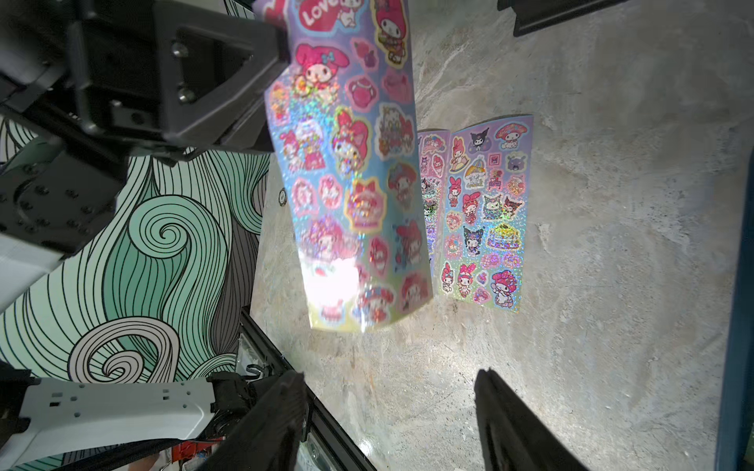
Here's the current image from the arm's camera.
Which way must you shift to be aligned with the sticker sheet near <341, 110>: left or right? My answer: left.
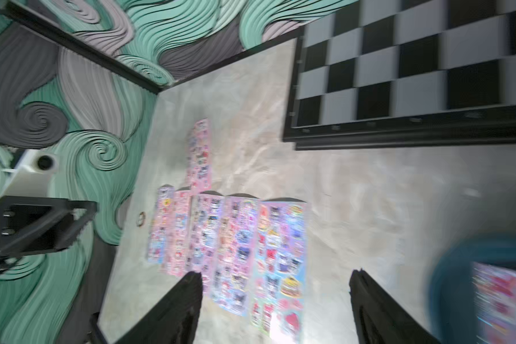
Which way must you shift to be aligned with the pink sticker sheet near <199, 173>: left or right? My answer: left.
